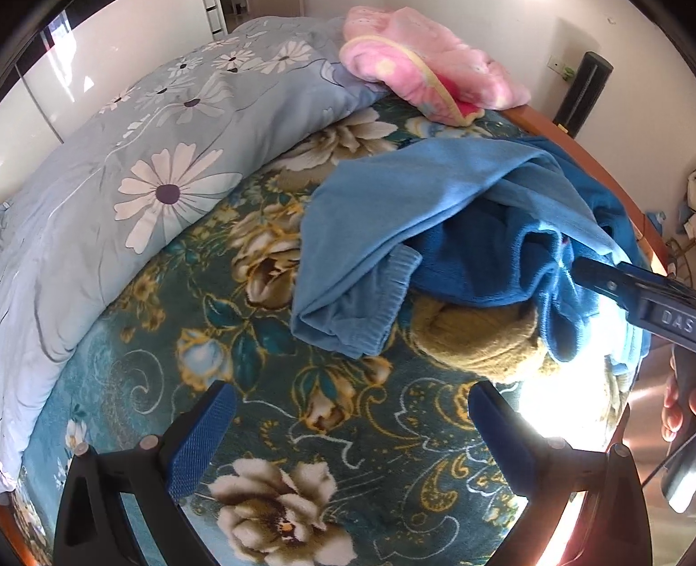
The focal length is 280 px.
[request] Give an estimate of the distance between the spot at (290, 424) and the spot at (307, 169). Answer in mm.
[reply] Straight line: 333 millimeters.
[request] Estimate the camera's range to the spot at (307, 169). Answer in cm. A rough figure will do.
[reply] Roughly 38 centimeters from the viewpoint.
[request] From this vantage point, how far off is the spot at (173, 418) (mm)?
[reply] 245 millimeters from the camera.
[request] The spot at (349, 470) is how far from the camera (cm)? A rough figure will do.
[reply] I'd estimate 22 centimeters.
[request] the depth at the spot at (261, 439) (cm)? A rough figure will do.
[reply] Looks like 24 centimeters.
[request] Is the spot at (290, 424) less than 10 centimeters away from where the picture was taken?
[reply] no
